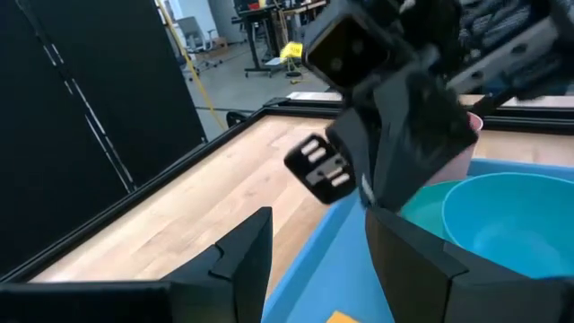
Prompt: Left or right of the claw is the blue bowl seen at [507, 209]?
Response: right

Prompt: If the hand keeps moving straight where it points, how far until the fingertips are level with the blue bowl seen at [507, 209], in millimeters? Leave out the unit.
Response: 175

